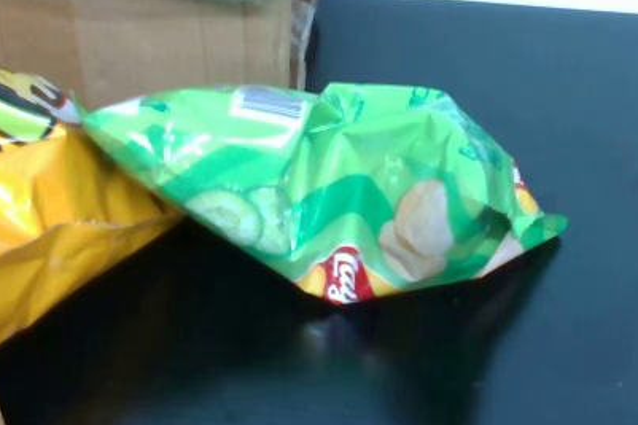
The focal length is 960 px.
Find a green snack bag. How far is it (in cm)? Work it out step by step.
Location: (363, 191)
Endpoints: (323, 91), (326, 300)
Size in pixels = sqrt((326 - 323)^2 + (300 - 91)^2) = 209 px
Actual size: about 8.6 cm
Depth = focal length * actual size / size in pixels = 960 * 8.6 / 209 = 39.5 cm
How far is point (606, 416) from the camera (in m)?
0.372
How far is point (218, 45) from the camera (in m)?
0.427
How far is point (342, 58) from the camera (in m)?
0.546
